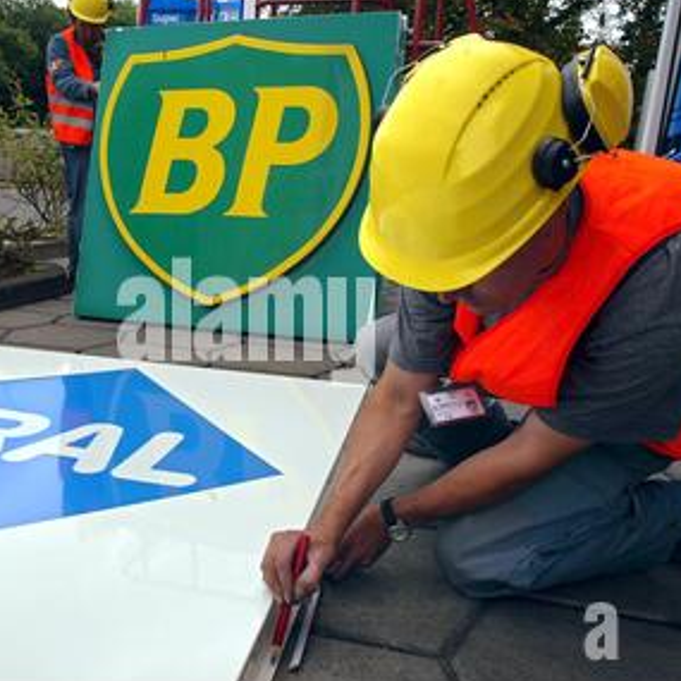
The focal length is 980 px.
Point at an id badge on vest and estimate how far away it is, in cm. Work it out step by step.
Position in the image: (452, 405)
Endpoints: (424, 407), (483, 402)
Size in pixels = sqrt((483 - 424)^2 + (407 - 402)^2) = 59 px
Physical size ≈ 8.9 cm
Depth = focal length * physical size / size in pixels = 980 * 8.9 / 59 = 147.8 cm
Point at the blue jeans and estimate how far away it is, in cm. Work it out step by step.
Position in the image: (553, 507)
Endpoints: (364, 371), (672, 553)
Size in pixels = sqrt((672 - 364)^2 + (553 - 371)^2) = 358 px
Physical size ≈ 53.5 cm
Depth = focal length * physical size / size in pixels = 980 * 53.5 / 358 = 146.5 cm
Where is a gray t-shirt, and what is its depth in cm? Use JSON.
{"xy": [620, 338], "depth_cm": 126.4}
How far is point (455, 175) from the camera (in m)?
1.147
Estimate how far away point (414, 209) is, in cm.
118.1
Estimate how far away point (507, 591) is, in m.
1.457
